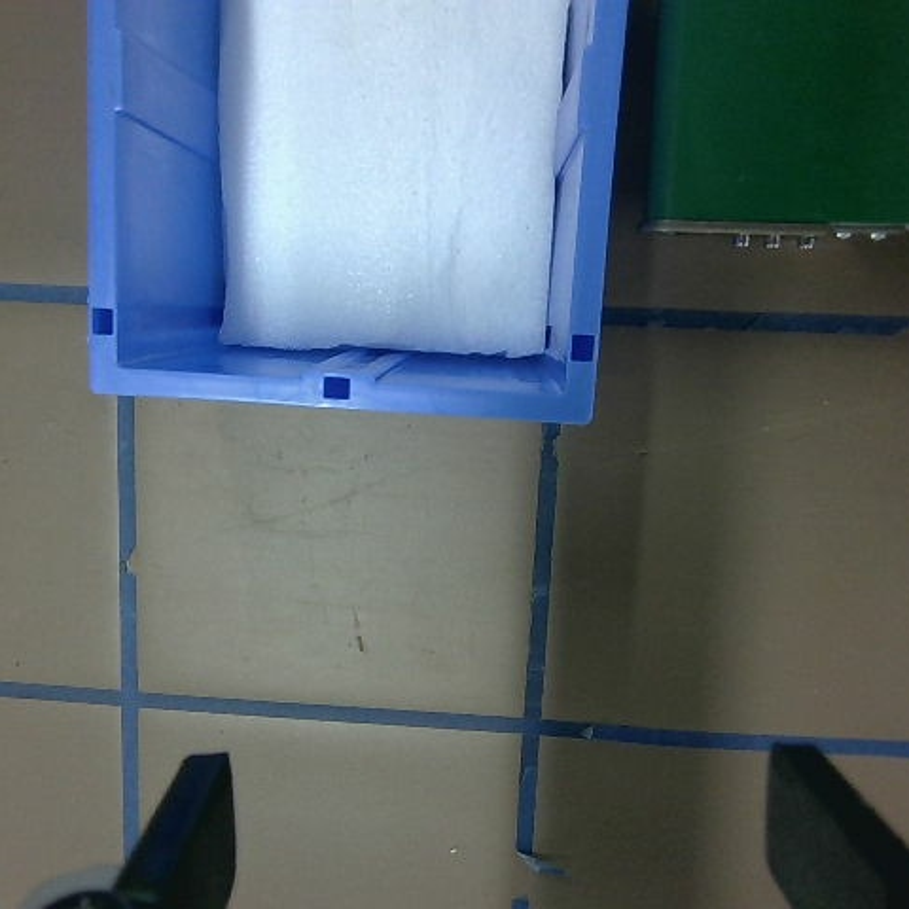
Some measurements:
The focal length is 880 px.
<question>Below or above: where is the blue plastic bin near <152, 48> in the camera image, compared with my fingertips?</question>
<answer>above</answer>
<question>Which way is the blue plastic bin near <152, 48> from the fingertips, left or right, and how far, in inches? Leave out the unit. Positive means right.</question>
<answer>-4.9</answer>
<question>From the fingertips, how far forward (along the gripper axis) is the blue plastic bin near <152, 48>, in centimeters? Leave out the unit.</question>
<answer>22.1</answer>
